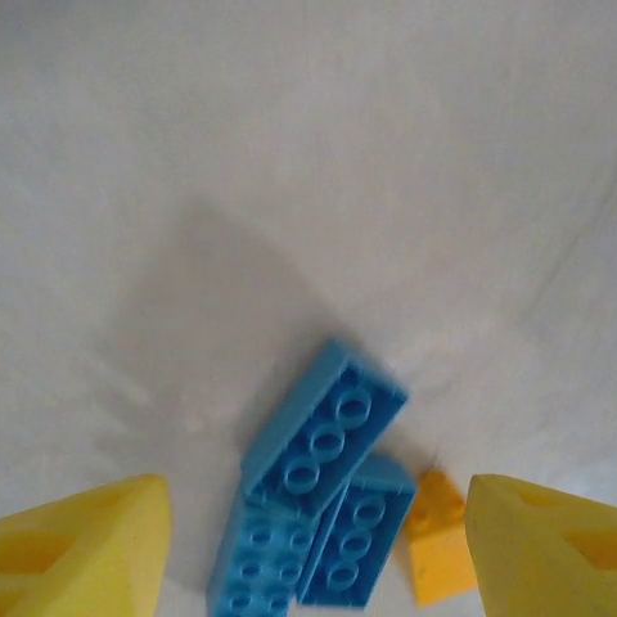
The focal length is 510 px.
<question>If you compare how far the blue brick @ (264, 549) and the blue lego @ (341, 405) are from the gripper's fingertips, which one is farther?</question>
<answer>the blue brick</answer>
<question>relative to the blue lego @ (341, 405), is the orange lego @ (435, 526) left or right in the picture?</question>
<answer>right</answer>
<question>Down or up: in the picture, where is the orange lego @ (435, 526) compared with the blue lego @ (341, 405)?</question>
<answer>down</answer>
